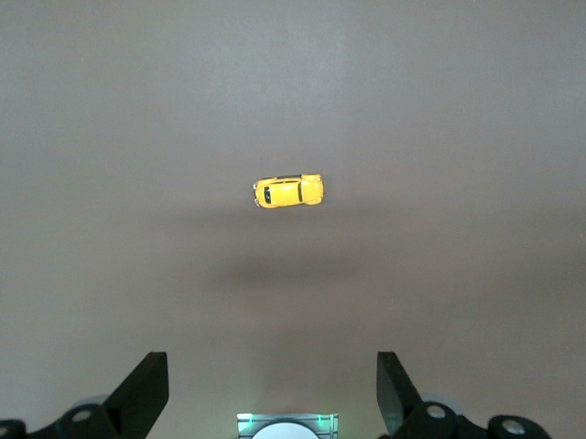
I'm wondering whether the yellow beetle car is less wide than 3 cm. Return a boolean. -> false
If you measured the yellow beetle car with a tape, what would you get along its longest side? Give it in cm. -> 10.7 cm
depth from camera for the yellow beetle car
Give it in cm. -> 53.5 cm
